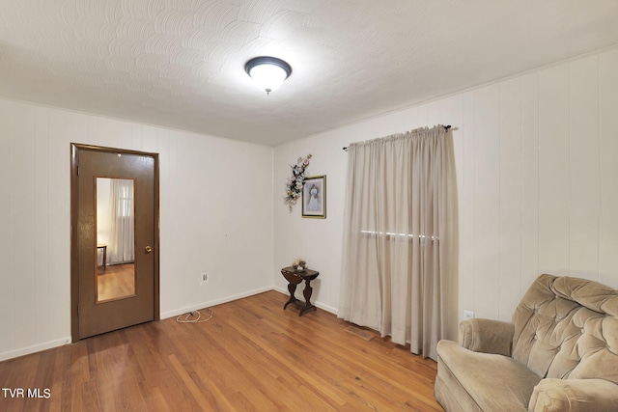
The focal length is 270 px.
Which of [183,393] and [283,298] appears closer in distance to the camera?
[183,393]

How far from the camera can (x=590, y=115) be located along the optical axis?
6.19 ft

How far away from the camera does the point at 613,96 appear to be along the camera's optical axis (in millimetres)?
1810

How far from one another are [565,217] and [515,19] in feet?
4.69

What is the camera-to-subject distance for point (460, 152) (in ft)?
8.30

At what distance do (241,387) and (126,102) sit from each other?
291 cm

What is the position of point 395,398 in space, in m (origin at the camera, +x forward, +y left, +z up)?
(2.05, -0.66, -1.48)

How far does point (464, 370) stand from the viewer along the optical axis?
1696 millimetres

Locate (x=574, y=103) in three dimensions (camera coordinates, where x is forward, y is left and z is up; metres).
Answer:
(1.95, -1.93, 0.74)

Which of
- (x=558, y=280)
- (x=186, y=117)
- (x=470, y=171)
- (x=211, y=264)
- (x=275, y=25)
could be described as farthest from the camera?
(x=211, y=264)

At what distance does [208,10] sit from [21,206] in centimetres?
285

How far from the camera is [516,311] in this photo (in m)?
2.03

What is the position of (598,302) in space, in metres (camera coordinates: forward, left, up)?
(1.60, -1.73, -0.58)

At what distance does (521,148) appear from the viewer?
217 cm

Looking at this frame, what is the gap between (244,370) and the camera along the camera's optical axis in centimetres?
244

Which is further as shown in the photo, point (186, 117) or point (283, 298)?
point (283, 298)

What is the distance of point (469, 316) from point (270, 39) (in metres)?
2.80

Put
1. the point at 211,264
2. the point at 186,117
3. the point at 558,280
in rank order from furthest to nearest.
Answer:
the point at 211,264
the point at 186,117
the point at 558,280

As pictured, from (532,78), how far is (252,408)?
333 cm

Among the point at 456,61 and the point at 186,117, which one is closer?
the point at 456,61

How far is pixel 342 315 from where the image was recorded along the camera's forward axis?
11.2 ft

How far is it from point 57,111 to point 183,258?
217cm

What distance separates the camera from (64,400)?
2.04 meters
